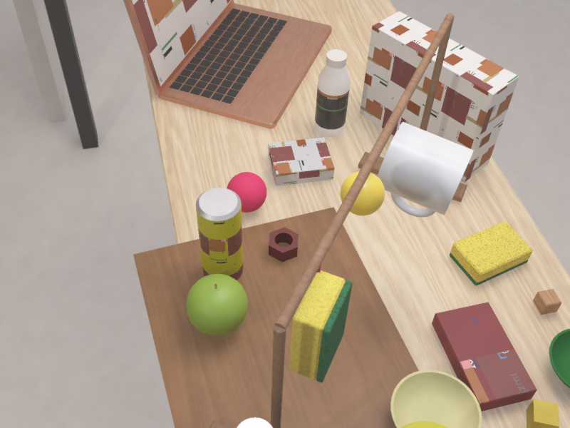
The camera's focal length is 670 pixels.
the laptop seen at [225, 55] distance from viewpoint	118.0 centimetres.
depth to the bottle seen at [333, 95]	100.4 centimetres.
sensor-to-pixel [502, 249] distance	88.6 centimetres.
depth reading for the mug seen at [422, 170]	70.1 centimetres.
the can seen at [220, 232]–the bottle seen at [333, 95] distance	33.3 centimetres.
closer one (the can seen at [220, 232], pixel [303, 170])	The can seen at [220, 232].
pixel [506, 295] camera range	87.0 centimetres.
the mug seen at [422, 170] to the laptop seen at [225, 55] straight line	58.8 centimetres.
